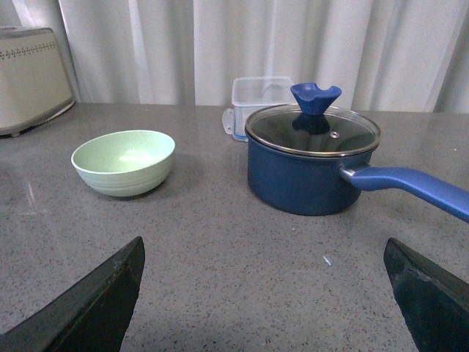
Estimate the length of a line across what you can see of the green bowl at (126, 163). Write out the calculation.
Actual size ≈ 12.3 cm
Opposite edges: (72, 163), (172, 163)
Size in the image = 172 − 72 = 100 px
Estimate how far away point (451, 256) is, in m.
0.30
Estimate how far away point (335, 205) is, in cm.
35.1
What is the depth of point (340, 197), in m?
0.34
